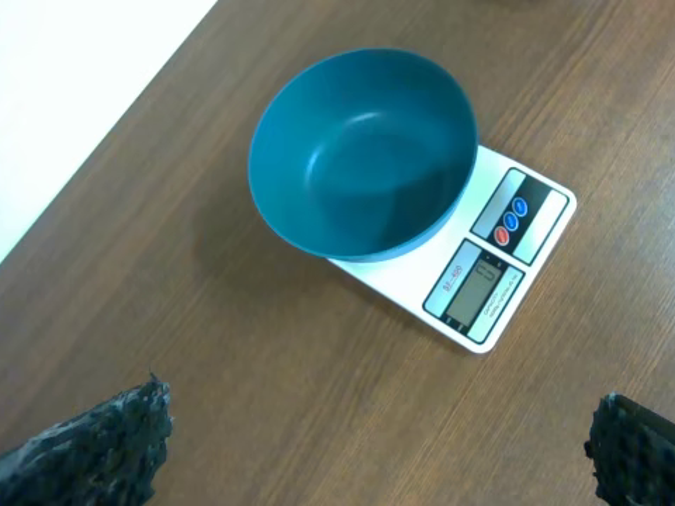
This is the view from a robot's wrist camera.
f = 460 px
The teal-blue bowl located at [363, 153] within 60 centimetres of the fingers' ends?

Yes

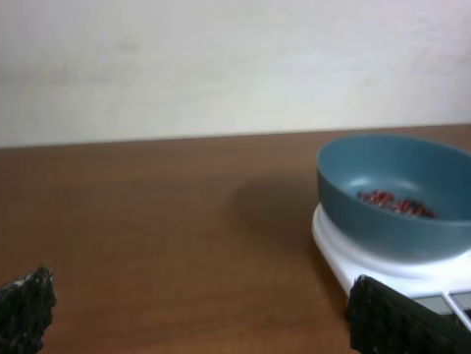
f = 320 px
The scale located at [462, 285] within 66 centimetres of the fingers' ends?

Yes

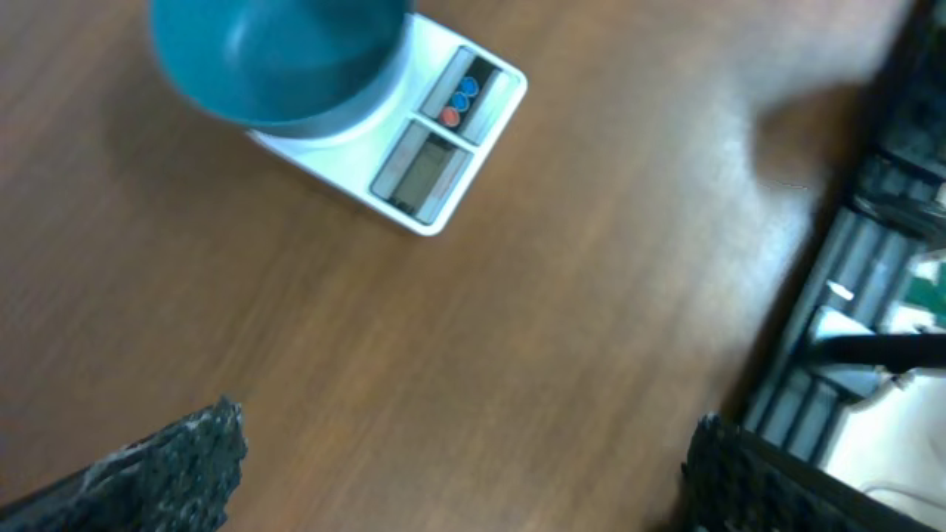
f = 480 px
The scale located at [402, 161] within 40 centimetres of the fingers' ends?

Yes

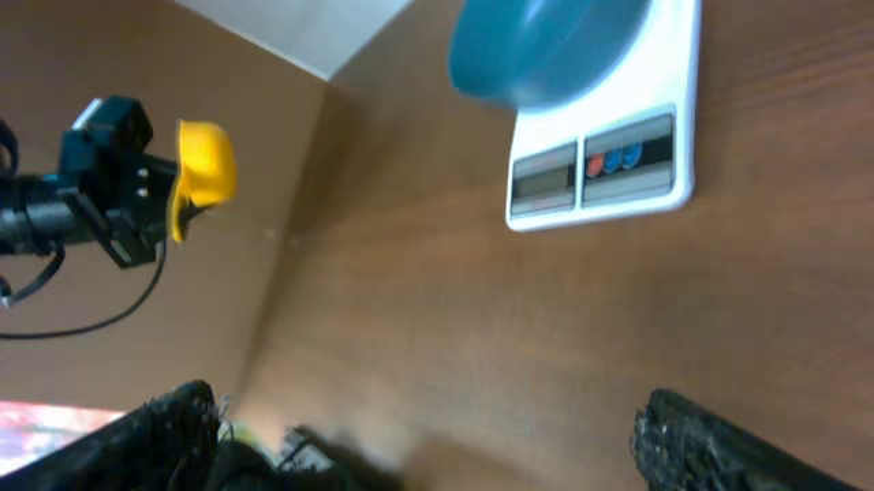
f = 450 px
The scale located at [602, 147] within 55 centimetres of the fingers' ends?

Yes

